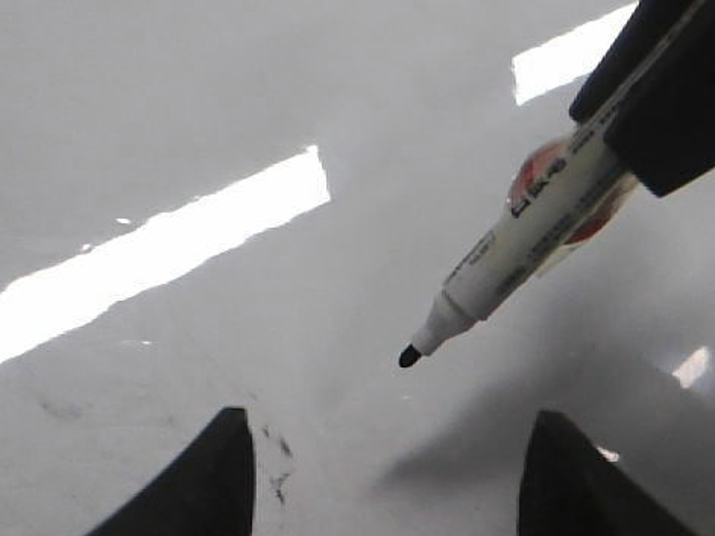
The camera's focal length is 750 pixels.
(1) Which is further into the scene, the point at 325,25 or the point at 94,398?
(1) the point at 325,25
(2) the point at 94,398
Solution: 1
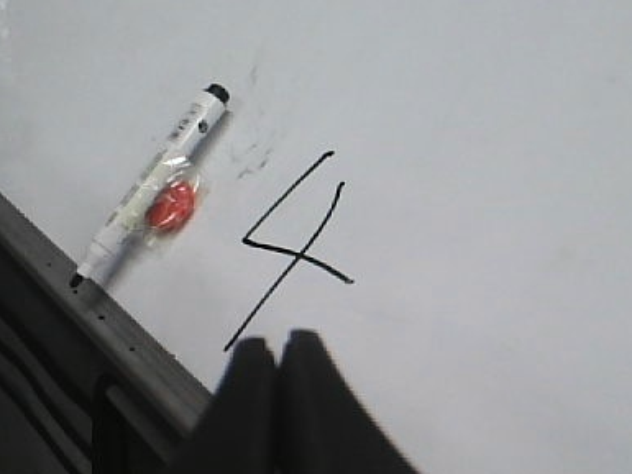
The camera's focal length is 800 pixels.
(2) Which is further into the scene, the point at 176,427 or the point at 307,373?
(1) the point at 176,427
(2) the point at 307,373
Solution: 1
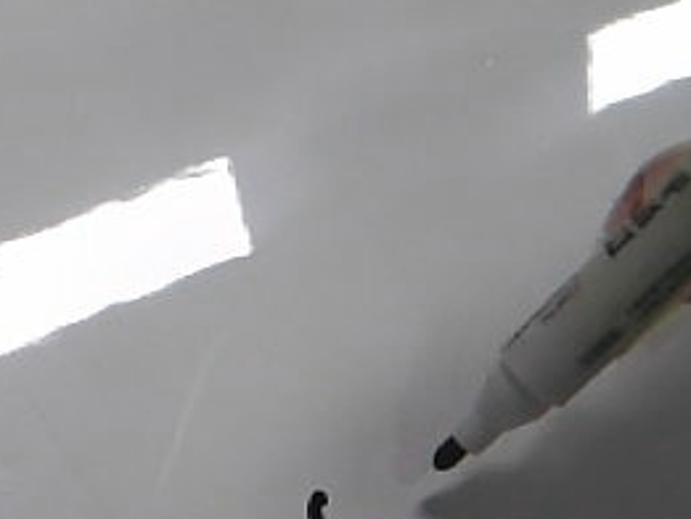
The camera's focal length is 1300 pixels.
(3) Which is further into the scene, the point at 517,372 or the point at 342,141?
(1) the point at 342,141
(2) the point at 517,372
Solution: 1
